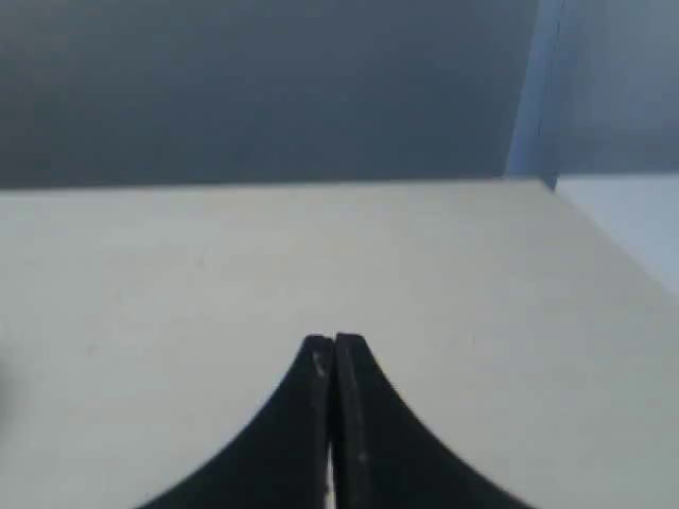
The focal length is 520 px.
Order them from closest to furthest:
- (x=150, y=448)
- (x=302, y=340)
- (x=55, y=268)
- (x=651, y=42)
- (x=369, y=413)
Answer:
(x=369, y=413)
(x=150, y=448)
(x=302, y=340)
(x=55, y=268)
(x=651, y=42)

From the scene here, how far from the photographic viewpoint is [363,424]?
0.260ft

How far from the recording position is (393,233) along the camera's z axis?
23.00 inches

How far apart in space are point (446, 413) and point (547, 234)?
0.299 metres

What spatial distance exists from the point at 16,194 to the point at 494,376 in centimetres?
59.2

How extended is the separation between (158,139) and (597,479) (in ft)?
2.485

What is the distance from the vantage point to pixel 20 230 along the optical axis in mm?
575

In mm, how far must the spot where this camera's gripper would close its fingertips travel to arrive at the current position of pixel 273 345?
313

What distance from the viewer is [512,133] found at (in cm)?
89.8

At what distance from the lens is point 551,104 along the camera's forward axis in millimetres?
880

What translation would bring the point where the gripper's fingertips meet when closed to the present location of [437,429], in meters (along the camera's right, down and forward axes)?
(0.068, 0.101, 0.234)

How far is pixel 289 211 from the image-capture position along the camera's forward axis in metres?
0.628

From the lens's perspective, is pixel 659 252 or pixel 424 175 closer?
pixel 659 252

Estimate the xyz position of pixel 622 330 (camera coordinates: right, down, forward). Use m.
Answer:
(0.241, 0.082, 0.448)

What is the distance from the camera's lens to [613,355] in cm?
42.1

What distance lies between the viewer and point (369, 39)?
799 millimetres

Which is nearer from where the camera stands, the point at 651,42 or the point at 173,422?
the point at 173,422

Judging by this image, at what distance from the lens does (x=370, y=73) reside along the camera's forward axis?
82.1 cm

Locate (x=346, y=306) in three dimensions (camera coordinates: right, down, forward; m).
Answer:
(0.007, 0.066, 0.467)

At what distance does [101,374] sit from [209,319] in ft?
0.303

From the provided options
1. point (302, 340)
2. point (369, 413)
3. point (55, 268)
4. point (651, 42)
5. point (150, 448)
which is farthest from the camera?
point (651, 42)

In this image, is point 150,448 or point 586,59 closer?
point 150,448

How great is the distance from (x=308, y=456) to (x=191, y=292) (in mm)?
434

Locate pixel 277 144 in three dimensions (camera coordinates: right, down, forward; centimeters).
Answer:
(-10.0, -14.7, 86.4)

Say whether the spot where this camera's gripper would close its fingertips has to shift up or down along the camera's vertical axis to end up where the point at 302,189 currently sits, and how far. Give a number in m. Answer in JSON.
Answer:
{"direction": "up", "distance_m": 0.089}

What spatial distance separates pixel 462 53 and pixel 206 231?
501 mm

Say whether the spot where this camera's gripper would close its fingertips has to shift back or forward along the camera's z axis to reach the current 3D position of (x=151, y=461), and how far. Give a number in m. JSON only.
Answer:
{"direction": "forward", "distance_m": 0.209}
